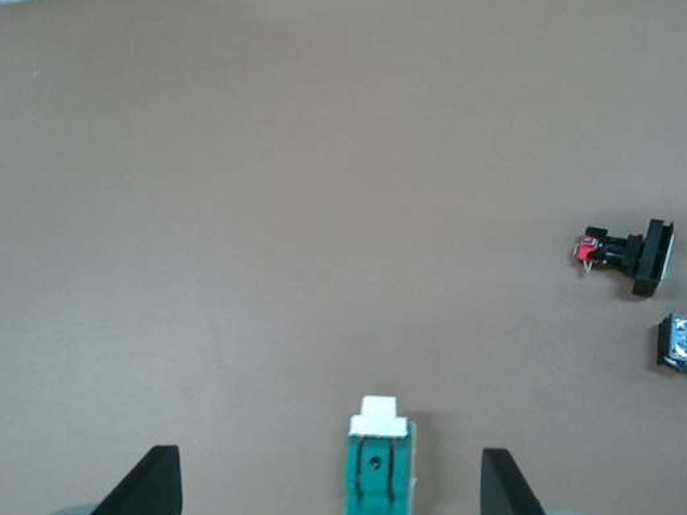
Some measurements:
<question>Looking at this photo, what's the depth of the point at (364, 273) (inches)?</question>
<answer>Close to 17.3 inches.</answer>
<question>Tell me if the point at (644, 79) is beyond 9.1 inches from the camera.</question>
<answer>yes</answer>
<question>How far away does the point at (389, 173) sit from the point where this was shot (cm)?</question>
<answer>I'd say 47.1 centimetres.</answer>
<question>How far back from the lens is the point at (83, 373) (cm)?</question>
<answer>I'd say 46.1 centimetres.</answer>
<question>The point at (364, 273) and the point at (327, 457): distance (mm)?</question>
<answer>~153 millimetres</answer>
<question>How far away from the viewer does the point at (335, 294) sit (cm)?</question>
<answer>Somewhere near 43.8 centimetres.</answer>
